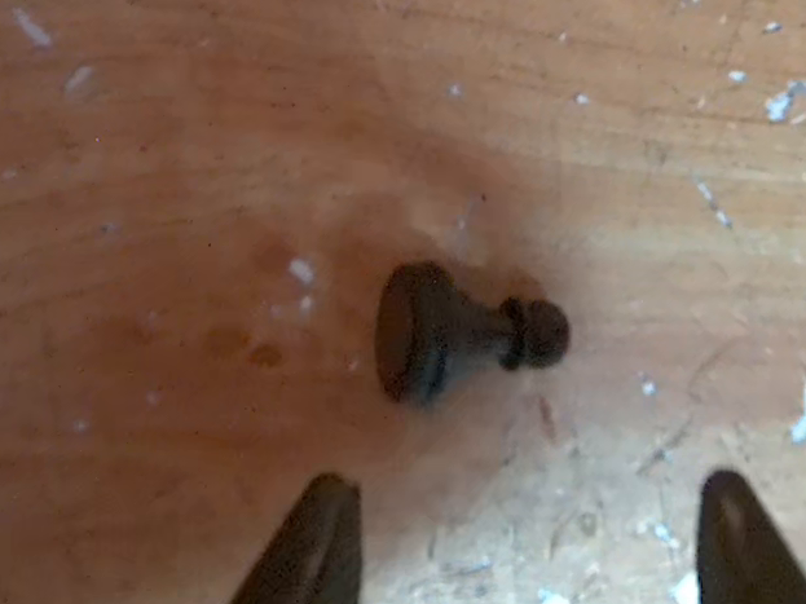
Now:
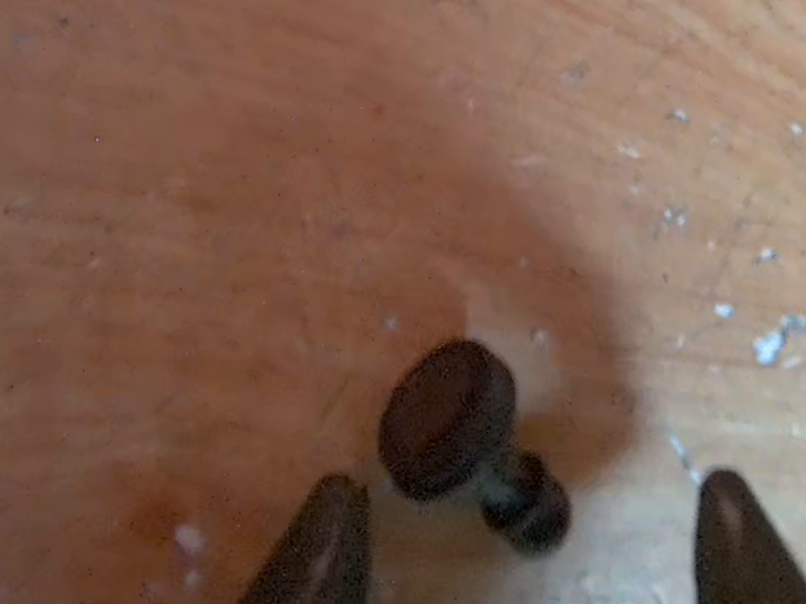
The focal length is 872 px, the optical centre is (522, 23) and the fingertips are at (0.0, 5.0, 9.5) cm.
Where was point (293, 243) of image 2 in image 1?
[367, 24]
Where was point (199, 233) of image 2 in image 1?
[289, 16]
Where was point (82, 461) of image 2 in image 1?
[209, 207]
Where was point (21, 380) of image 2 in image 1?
[153, 141]
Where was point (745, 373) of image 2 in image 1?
[759, 129]
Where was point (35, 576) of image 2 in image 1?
[178, 302]
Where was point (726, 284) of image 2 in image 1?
[737, 53]
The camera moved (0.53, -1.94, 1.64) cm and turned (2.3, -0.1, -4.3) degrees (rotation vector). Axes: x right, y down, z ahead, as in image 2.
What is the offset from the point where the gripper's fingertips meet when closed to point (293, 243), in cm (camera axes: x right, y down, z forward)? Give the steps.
Match in image 1: (367, 24)
Lens distortion: small
Corrected for the turn = (367, 24) rotated by (-2.3, 0.1, 4.3) degrees = (368, 47)
Parallax in y = 47 - 243 = -196 px
Pixels from centre = 47 - 23 = 24 px
Depth = (focal length · move down - pixels from centre · move ahead) / parallax = (872 · (-1.94) - 24 · 1.64) / (-196) = (-1691.68 - 39.36) / (-196) = -1731.04 / (-196) = 8.8 cm
Right of the camera = (x - centre x) · depth / focal length = (293 - 522) · 8.8 / 872 = -2.3 cm
Down from the camera = (y - centre y) · depth / focal length = (243 - 23) · 8.8 / 872 = 2.2 cm
Offset = (right, down, depth) - fingertips = (-2.3, 2.2, 8.8) - (0.0, 5.0, 9.5) = (-2.3, -2.8, -0.7) cm
If I closed now, would that point be between the fingertips? no
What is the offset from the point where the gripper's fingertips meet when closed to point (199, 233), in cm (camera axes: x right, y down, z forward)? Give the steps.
Match in image 1: (289, 16)
Lens distortion: small
Corrected for the turn = (289, 16) rotated by (-2.3, 0.1, 4.3) degrees = (290, 34)
Parallax in y = 34 - 233 = -199 px
Pixels from centre = 34 - 23 = 11 px
Depth = (focal length · move down - pixels from centre · move ahead) / parallax = (872 · (-1.94) - 11 · 1.64) / (-199) = (-1691.68 - 18.04) / (-199) = -1709.72 / (-199) = 8.6 cm
Right of the camera ≈ -3.2 cm
Down from the camera ≈ 1.9 cm
Offset = (right, down, depth) - fingertips = (-3.2, 1.9, 8.6) - (0.0, 5.0, 9.5) = (-3.2, -3.1, -0.9) cm
If I closed now, would that point be between the fingertips? no
